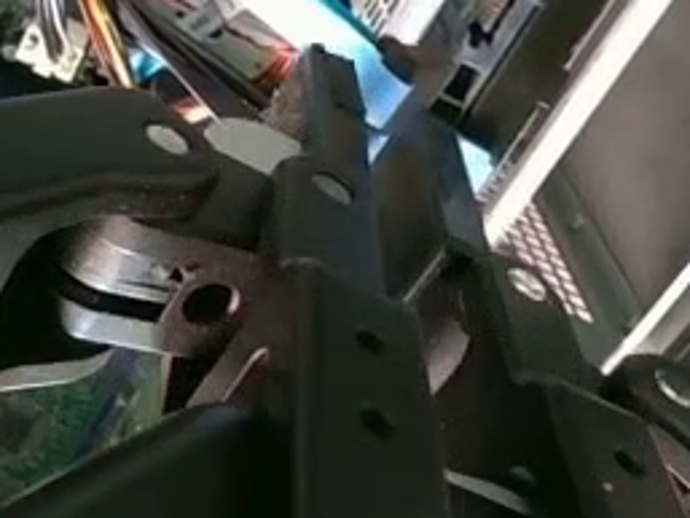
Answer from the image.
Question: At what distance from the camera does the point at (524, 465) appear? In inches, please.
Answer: It's roughly 3.9 in from the lens.

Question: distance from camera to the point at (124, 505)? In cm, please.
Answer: Around 7.4 cm.

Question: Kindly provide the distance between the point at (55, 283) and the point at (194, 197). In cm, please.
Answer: They're about 1.7 cm apart.

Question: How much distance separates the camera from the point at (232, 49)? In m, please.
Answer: Maybe 0.308 m.

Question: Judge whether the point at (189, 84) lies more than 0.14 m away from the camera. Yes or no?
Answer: Yes

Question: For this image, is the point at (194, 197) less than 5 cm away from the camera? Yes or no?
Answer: No

